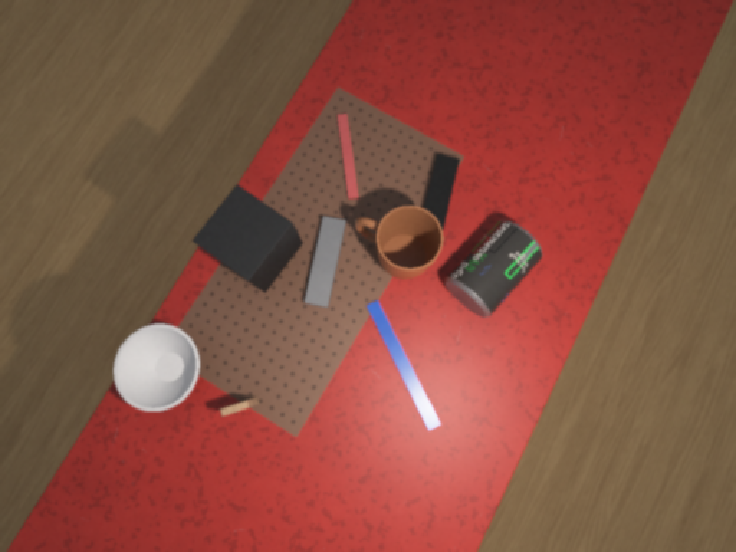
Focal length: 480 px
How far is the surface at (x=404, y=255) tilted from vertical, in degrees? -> 90°
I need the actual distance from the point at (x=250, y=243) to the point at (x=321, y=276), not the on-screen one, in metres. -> 0.11 m
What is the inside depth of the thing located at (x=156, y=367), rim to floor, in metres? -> 0.04 m
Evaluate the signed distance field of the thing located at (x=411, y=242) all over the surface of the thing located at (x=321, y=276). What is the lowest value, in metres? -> 0.03 m
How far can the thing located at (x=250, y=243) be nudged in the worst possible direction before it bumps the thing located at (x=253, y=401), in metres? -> 0.14 m
